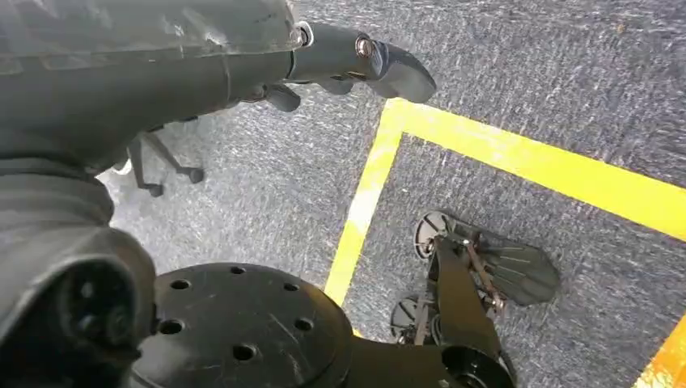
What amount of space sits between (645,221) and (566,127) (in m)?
0.162

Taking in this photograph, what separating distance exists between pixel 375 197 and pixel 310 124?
23.7cm

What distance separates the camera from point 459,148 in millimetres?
598

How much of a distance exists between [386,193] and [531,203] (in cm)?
26.1

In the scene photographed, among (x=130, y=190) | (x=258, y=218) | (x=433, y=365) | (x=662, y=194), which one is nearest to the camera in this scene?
(x=433, y=365)

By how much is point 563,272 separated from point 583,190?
12.5cm

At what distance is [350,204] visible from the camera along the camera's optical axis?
2.437 ft

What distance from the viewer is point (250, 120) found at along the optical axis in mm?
917

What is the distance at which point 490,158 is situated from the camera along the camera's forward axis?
567 millimetres

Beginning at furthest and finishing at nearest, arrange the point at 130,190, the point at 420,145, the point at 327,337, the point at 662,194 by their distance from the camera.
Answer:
1. the point at 130,190
2. the point at 420,145
3. the point at 662,194
4. the point at 327,337

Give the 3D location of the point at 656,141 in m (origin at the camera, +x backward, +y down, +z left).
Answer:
(-0.447, -0.071, -0.401)

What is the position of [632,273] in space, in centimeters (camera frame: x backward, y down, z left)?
(-47.0, 10.8, -38.9)

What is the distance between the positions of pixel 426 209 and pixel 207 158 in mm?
710

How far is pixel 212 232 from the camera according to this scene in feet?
3.457

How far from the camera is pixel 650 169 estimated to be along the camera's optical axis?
1.484 ft

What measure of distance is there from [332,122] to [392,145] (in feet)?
0.518

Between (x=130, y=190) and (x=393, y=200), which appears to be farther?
(x=130, y=190)

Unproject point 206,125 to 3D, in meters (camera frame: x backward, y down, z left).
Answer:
(-1.033, -0.209, 0.425)

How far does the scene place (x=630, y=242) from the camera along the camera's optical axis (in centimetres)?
46.9

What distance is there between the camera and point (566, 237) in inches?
20.16

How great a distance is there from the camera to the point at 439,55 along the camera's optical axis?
604mm

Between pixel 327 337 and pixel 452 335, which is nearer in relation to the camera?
pixel 327 337

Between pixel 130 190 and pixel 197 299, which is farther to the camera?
pixel 130 190
